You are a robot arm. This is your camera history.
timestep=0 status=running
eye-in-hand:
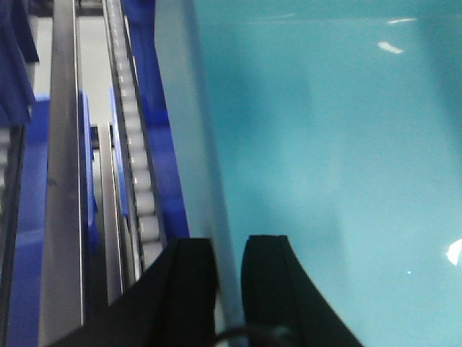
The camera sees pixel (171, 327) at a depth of 2.8 in.
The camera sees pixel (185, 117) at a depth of 5.6 in.
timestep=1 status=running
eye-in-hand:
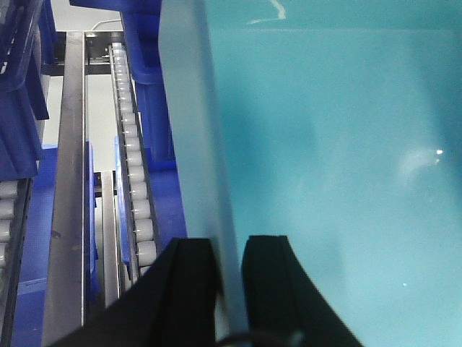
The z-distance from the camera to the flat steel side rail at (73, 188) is 18.0 in.
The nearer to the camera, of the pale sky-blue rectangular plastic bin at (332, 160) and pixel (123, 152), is the pale sky-blue rectangular plastic bin at (332, 160).
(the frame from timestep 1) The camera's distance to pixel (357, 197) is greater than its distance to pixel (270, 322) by 5.5 in.
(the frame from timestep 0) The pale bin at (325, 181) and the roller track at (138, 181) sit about 11.4 in from each other.
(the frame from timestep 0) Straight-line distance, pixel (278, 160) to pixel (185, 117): 3.4 in.
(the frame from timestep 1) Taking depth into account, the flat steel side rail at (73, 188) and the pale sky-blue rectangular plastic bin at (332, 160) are 14.0 in apart.
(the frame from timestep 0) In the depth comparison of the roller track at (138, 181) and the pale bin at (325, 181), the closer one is the pale bin.
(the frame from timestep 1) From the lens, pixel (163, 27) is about 6.8 in away.
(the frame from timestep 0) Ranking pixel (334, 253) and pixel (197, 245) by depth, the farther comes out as pixel (334, 253).
